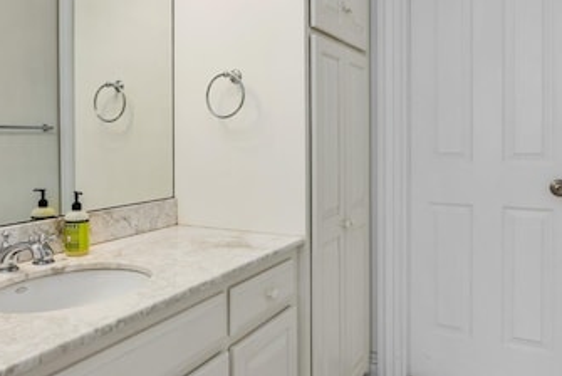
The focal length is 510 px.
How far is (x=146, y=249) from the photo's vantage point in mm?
1515

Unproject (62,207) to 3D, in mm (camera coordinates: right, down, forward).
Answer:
(-665, 58, 1487)

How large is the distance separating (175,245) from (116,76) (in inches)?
24.6

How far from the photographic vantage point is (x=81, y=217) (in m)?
1.41

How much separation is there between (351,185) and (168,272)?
1048 millimetres

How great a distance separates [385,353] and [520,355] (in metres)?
0.56

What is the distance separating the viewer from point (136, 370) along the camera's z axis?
1.01 metres

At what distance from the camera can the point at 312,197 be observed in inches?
68.1

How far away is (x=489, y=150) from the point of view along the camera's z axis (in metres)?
2.33

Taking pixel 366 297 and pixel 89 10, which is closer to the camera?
pixel 89 10

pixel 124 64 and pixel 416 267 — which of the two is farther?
pixel 416 267

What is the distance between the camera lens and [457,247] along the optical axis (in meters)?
2.43

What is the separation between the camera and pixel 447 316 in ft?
8.14

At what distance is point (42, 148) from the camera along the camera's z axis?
4.67 ft

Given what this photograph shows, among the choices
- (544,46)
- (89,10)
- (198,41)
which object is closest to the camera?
(89,10)

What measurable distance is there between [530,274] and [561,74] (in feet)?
2.78

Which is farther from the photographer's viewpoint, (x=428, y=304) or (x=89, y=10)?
(x=428, y=304)

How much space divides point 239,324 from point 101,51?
3.19 ft

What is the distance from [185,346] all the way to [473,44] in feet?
6.10

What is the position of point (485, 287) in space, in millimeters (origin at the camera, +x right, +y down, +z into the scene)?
(896, 433, 2399)

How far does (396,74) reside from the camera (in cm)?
234

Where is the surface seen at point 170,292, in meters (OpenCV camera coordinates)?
(-0.24, 0.22, 1.08)

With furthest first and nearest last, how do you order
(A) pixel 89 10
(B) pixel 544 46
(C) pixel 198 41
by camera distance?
(B) pixel 544 46
(C) pixel 198 41
(A) pixel 89 10
